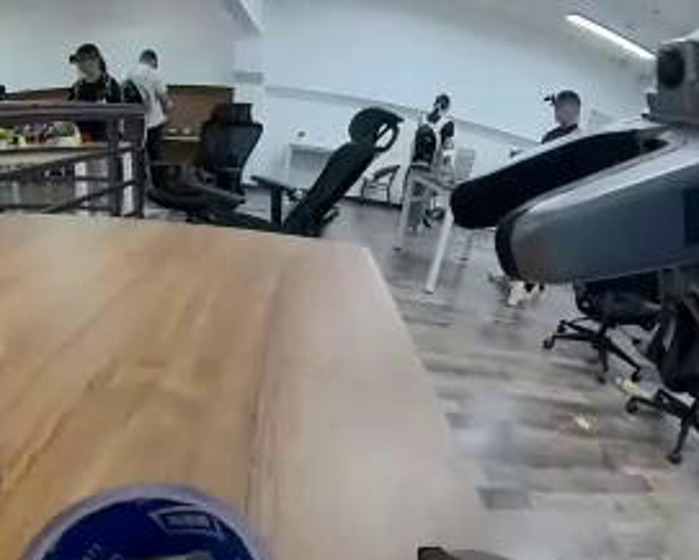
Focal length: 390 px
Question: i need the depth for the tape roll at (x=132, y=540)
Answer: I'd estimate 116 mm.

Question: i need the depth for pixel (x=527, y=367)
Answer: I'd estimate 2061 mm.

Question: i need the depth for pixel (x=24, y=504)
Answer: I'd estimate 131 mm.

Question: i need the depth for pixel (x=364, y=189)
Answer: I'd estimate 5678 mm.

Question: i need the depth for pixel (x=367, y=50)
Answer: I'd estimate 4832 mm.

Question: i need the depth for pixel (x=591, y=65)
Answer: I'd estimate 5044 mm.

